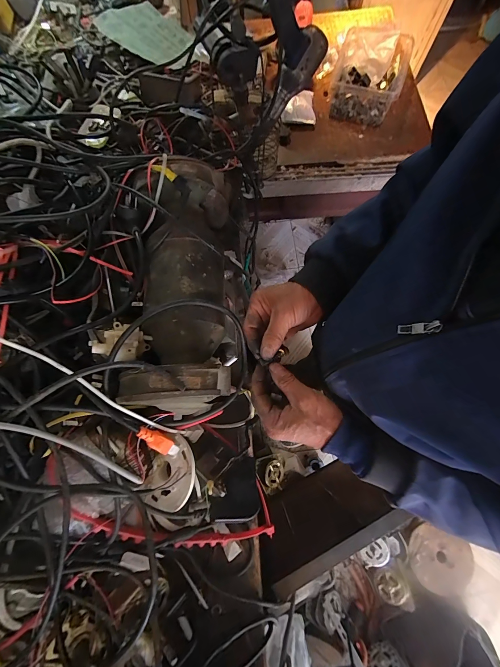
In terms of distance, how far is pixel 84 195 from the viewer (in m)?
0.47

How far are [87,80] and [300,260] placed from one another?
117.9cm

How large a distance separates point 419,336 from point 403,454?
13.7 cm

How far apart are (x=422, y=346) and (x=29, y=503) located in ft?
1.54

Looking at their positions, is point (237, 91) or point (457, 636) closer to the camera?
point (237, 91)

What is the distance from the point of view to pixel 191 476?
41.3 cm

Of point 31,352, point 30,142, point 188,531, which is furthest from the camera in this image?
point 30,142

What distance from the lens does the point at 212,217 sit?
53.7 centimetres

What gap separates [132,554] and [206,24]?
823 millimetres

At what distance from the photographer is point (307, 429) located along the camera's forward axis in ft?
1.09

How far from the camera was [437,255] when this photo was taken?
0.798 feet

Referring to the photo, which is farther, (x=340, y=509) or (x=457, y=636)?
(x=457, y=636)

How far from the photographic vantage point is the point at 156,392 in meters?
0.34

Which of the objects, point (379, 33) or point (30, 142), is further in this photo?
point (379, 33)

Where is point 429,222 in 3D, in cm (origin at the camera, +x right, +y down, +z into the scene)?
(16.0, -9.9, 25.9)

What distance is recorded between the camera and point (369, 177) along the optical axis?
2.508 feet

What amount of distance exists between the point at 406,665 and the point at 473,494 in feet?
4.08

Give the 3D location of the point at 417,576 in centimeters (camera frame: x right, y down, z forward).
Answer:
(60.4, 87.6, 104.6)

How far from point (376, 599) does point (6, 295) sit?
1.57 metres

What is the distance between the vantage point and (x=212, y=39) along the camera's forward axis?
20.30 inches

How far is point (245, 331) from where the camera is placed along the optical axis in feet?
1.25

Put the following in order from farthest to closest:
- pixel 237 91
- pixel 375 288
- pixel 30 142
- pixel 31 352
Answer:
pixel 237 91 → pixel 30 142 → pixel 31 352 → pixel 375 288

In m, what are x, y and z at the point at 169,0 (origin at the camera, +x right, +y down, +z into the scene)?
(-0.292, -1.210, 1.056)
